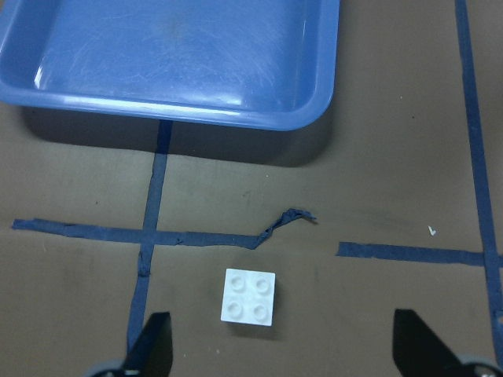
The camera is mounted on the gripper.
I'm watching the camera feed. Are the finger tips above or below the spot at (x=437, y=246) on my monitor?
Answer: Below
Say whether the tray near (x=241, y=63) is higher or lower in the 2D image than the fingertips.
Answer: Higher
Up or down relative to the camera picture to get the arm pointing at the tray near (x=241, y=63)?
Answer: up
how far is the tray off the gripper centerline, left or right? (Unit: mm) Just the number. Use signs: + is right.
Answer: -22
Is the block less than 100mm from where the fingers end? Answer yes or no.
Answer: Yes
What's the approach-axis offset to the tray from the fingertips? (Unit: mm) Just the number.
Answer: 158
